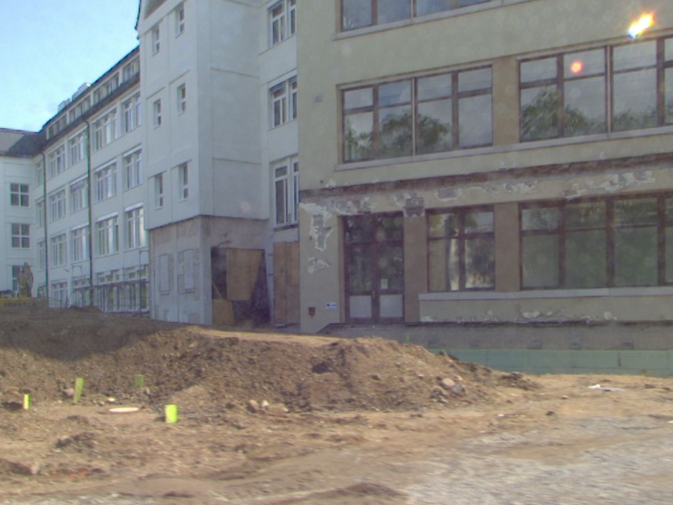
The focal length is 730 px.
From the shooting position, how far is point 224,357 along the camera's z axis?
1300 centimetres

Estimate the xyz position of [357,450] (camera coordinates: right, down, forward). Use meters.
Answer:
(0.24, 2.22, 8.30)

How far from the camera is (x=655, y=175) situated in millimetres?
20467

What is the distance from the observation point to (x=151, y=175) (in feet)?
132

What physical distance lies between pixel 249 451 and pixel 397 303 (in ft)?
51.2

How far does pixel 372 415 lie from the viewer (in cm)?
1115

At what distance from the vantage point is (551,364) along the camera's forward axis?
837 inches

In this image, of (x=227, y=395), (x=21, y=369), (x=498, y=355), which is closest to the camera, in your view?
(x=227, y=395)

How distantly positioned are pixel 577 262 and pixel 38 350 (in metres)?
24.9

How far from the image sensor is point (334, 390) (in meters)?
12.1

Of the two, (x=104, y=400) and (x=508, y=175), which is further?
(x=508, y=175)

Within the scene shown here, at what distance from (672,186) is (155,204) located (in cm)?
2765

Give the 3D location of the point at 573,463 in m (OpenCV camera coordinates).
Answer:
(2.50, 2.15, 7.56)

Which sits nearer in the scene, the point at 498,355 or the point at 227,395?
the point at 227,395

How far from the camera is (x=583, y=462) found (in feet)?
25.0

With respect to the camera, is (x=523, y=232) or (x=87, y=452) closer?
(x=87, y=452)

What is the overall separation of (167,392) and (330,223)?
45.0ft

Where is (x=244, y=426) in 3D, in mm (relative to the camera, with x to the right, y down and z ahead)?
(-1308, 2371, 10107)

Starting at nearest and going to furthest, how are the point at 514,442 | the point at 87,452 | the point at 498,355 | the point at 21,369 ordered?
the point at 87,452
the point at 514,442
the point at 21,369
the point at 498,355

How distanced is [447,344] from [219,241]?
16.9 meters

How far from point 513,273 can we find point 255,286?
57.9 ft

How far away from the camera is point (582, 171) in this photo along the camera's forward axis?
2148cm

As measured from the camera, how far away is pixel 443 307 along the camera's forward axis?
2279 centimetres
